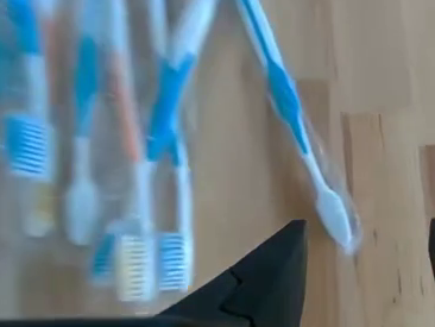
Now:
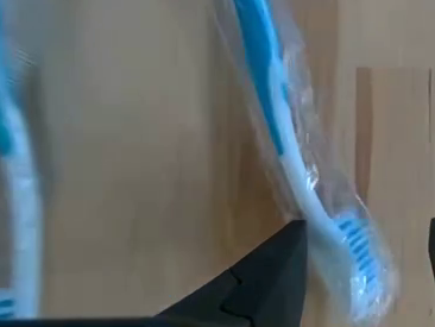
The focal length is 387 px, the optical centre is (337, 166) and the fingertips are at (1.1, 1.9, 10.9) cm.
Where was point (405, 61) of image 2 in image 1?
[367, 107]
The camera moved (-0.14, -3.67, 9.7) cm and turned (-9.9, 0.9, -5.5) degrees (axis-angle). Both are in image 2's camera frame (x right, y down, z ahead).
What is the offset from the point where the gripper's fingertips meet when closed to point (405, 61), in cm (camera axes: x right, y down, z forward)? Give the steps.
Same point in image 1: (367, 107)
Lens distortion: small
With the camera's turn undone = (367, 107) rotated by (9.9, -0.9, 5.5) degrees = (371, 39)
Disparity in x = 371 - 405 = -34 px
Pixels from centre = 371 - 337 = 34 px
Depth = (focal length * move right - pixels from centre * move ahead) / disparity = (387 * (-0.14) - 34 * 9.7) / (-34) = (-54.18 - 329.8) / (-34) = -383.98 / (-34) = 11.3 cm
Right of the camera = (x - centre x) * depth / focal length = (405 - 337) * 11.3 / 387 = 2.0 cm
Down from the camera = (y - centre y) * depth / focal length = (61 - 166) * 11.3 / 387 = -3.1 cm
From the fingertips = (right, down, depth) - fingertips = (2.0, -3.1, 11.3) - (1.1, 1.9, 10.9) = (0.9, -5.0, 0.4) cm
Would closing now pinch that exact spot? no
